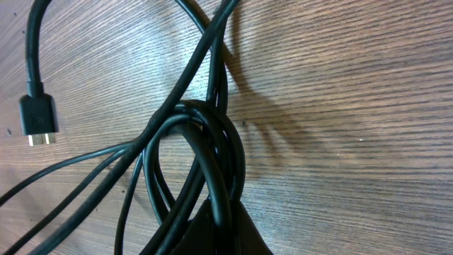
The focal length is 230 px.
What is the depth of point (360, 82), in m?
0.105
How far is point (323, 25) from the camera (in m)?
0.107
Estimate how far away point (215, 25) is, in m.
0.121
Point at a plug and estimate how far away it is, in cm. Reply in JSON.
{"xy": [38, 119], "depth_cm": 14.6}
